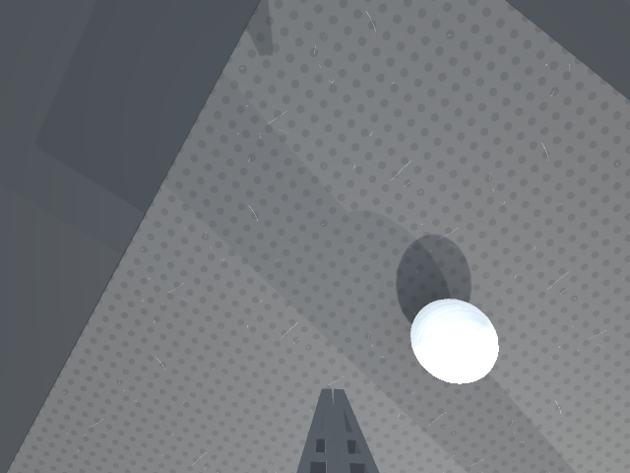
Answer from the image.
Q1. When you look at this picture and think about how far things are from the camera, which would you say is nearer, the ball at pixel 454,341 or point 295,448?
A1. the ball at pixel 454,341

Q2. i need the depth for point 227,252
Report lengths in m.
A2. 0.238 m

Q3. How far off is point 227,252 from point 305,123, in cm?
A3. 11.2 cm

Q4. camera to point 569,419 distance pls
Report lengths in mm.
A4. 266 mm

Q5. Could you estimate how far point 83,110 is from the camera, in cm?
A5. 98.6 cm

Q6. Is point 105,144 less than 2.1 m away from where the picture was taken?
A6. yep

